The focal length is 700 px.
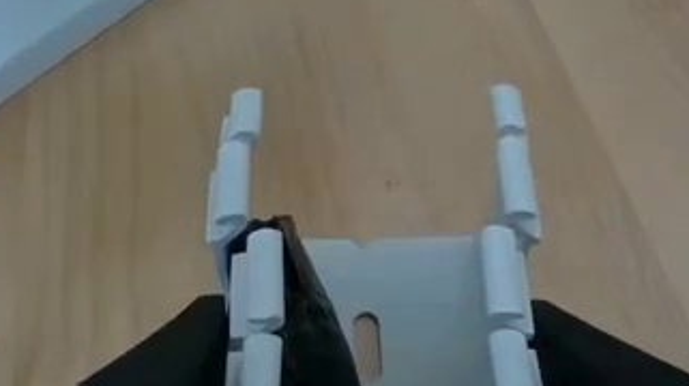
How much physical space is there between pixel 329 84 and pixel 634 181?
0.211 feet

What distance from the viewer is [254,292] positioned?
91mm

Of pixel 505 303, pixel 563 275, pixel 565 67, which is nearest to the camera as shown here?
pixel 505 303

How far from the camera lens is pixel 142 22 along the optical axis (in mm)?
158

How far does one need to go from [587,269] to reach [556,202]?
0.01 m

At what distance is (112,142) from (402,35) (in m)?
0.07

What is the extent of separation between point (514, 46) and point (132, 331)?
0.10 meters

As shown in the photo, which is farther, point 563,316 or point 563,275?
point 563,275

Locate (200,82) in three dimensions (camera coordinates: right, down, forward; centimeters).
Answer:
(-3.1, -2.4, 14.9)

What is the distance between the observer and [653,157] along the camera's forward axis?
13.8 cm

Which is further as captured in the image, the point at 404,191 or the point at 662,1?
the point at 662,1

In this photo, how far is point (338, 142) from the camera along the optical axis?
14.2 centimetres

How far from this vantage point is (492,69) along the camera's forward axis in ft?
0.50

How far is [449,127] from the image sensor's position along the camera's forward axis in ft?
0.47

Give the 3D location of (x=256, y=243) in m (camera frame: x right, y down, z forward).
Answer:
(-0.012, 0.007, 0.097)

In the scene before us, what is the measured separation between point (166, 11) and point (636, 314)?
0.387 ft

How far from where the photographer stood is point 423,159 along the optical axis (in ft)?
0.46

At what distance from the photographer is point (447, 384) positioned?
10.7 centimetres

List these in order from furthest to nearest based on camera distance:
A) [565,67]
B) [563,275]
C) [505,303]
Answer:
1. [565,67]
2. [563,275]
3. [505,303]

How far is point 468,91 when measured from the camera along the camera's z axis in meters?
0.15

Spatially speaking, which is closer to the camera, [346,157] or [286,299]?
[286,299]

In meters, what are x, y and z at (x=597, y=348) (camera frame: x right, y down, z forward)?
(0.032, 0.020, 0.088)
